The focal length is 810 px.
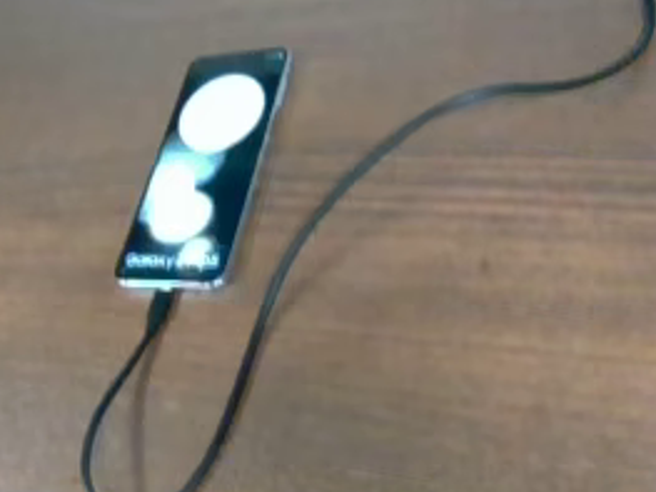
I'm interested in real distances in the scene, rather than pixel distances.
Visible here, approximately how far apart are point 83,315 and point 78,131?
0.495 feet

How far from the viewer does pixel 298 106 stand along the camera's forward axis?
0.48m

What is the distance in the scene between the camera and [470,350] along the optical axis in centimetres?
36.2

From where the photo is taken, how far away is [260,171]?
0.46 meters

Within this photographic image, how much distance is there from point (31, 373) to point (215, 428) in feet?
0.41

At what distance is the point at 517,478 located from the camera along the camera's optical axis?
0.33 m

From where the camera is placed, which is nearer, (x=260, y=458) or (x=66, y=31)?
(x=260, y=458)

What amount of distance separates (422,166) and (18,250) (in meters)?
0.25

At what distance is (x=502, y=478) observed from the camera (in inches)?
12.88

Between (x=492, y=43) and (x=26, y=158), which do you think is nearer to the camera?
(x=492, y=43)

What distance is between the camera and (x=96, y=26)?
0.60 metres

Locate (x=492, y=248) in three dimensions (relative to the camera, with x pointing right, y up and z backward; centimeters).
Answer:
(7.6, -0.1, -38.7)

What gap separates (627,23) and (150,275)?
0.933ft

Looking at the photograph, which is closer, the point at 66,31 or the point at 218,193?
the point at 218,193

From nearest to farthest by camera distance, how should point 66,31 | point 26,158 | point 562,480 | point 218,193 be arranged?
point 562,480
point 218,193
point 26,158
point 66,31

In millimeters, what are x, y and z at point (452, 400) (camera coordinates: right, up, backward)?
(53, -67, -352)

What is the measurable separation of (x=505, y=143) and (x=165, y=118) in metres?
0.22

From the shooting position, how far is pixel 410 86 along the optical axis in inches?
18.12

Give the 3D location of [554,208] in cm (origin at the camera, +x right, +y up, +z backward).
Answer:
(10.5, 1.7, -38.7)

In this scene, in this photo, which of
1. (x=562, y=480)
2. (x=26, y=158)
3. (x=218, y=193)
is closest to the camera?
(x=562, y=480)

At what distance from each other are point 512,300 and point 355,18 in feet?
0.73

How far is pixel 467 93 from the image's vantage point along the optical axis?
0.44 m

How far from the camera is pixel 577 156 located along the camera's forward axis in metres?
0.40
